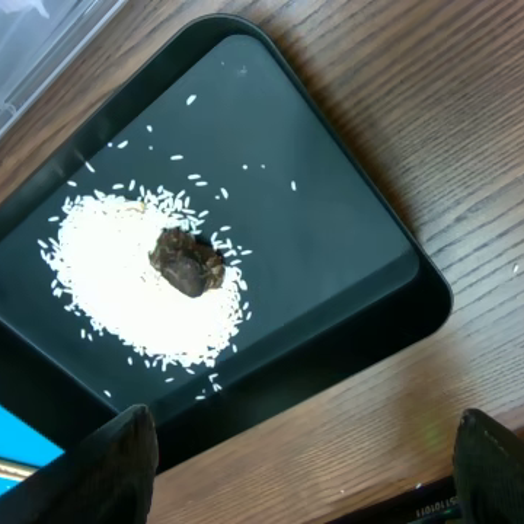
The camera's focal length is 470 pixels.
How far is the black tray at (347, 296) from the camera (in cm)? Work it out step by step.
True span ≈ 19.8 cm
Opposite edges: (55, 153), (296, 402)
Span in the image = √((296 - 55)² + (402 - 153)²) = 347 px
Distance = focal length · true span / span in the image = 470 · 19.8 / 347 = 26.8 cm
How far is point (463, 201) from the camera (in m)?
0.26
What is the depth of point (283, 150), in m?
0.25
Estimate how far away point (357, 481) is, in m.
0.37
